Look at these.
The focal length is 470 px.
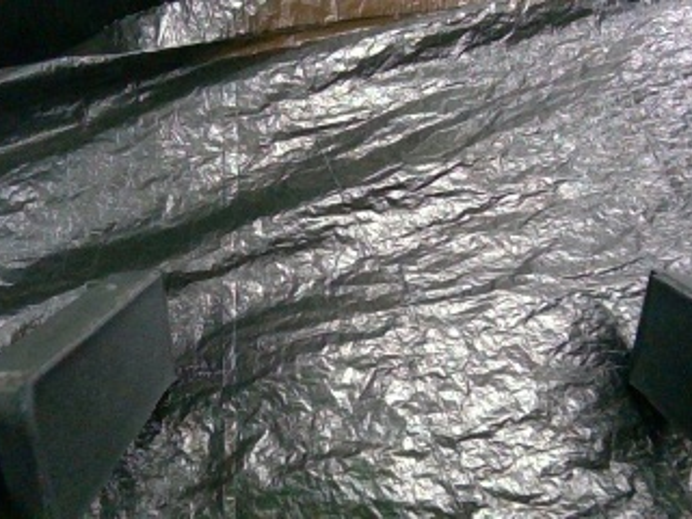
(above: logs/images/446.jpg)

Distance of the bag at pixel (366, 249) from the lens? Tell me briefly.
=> Looks like 10.9 cm.
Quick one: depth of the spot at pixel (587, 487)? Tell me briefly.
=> 8.6 cm, roughly.
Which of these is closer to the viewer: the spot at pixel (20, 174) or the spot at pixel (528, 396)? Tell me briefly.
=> Closer: the spot at pixel (528, 396)
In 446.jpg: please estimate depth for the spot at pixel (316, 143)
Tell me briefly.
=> It's 12.3 cm away.
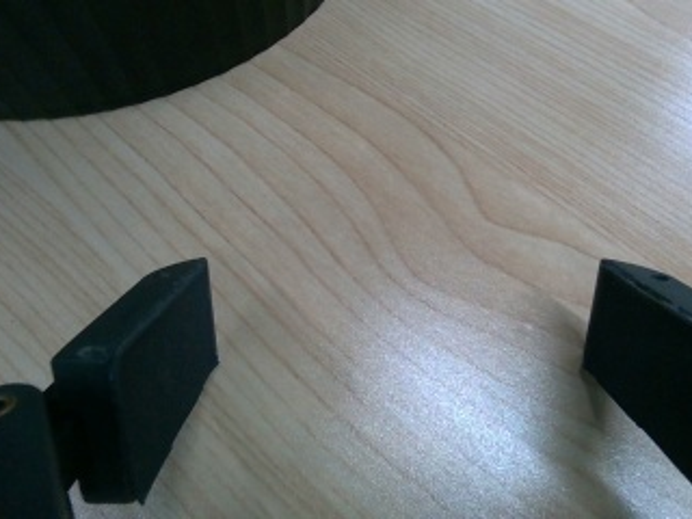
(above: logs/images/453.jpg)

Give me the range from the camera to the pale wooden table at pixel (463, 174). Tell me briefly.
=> Roughly 12.5 cm from the viewpoint.
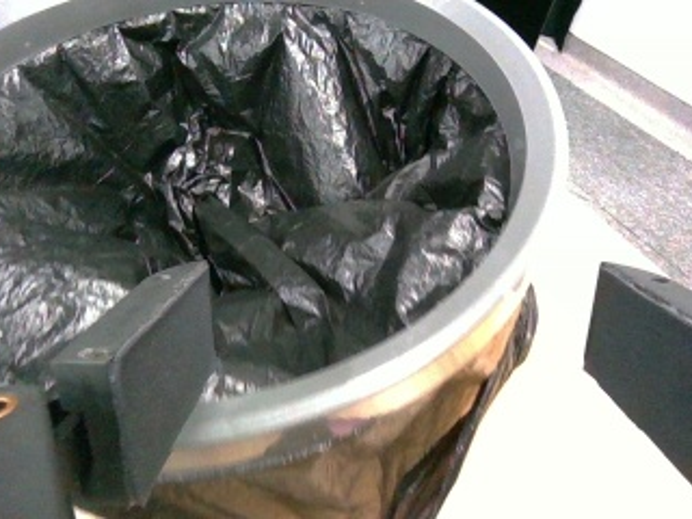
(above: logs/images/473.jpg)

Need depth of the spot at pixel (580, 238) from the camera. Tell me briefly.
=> Approximately 48.6 cm.
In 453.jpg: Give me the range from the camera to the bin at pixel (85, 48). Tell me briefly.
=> Estimated at 11.8 cm.
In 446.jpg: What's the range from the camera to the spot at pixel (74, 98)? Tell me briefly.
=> Maybe 13.2 cm.
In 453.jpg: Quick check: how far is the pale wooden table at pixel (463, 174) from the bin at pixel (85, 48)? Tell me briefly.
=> I'd say 10.1 cm.
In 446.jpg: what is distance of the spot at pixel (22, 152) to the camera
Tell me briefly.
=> It's 12.4 cm away.
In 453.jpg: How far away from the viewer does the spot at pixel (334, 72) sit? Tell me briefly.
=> About 14.4 cm.
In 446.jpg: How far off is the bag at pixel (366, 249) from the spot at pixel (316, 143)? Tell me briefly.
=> Roughly 3.3 cm in a straight line.
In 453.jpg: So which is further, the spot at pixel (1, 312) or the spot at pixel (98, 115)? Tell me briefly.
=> The spot at pixel (98, 115) is farther.
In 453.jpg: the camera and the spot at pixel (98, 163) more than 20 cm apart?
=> no
